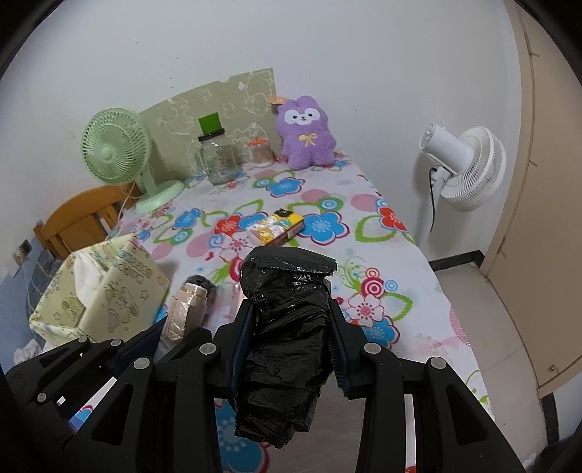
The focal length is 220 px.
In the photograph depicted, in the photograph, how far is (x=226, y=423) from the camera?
0.491ft

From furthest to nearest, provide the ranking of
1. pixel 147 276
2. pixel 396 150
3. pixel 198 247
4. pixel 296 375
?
pixel 396 150
pixel 198 247
pixel 147 276
pixel 296 375

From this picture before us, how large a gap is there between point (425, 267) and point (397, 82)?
61.7 cm

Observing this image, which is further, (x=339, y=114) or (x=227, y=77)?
(x=339, y=114)

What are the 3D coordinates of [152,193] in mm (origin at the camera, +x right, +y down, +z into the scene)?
(-407, -168, 567)

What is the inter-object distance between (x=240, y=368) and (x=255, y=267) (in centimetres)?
5.4

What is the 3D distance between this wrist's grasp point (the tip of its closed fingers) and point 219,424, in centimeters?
13.8

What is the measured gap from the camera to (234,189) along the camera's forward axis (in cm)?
51.0

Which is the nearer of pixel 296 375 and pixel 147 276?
pixel 296 375

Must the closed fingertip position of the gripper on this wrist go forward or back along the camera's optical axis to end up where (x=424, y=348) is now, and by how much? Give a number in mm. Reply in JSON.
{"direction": "forward", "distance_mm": 42}

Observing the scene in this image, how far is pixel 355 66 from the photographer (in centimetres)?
46.8

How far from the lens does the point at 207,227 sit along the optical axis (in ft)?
1.311

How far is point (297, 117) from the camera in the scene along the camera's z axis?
49.9 centimetres

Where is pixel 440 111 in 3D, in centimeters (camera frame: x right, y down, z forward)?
(52.5, -47.7, 53.2)

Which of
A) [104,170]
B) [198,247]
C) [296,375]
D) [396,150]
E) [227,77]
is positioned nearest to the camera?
[296,375]

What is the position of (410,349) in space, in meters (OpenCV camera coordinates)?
(0.115, 0.094, 0.175)

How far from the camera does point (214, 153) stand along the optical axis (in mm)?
501

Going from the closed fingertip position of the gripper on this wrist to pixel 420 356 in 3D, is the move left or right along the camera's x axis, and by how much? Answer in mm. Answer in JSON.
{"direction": "right", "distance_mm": 121}

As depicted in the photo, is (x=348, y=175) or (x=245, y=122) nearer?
(x=348, y=175)

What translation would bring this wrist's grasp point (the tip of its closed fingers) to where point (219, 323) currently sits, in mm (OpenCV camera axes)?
(-74, 40, 88)

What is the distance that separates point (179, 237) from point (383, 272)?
0.357m

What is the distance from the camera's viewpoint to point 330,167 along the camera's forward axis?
20.42 inches

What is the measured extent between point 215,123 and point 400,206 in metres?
0.701

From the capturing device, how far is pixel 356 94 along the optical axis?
527mm

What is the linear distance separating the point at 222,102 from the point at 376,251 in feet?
1.939

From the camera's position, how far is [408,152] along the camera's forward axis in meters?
0.645

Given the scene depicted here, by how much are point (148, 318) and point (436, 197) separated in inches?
30.18
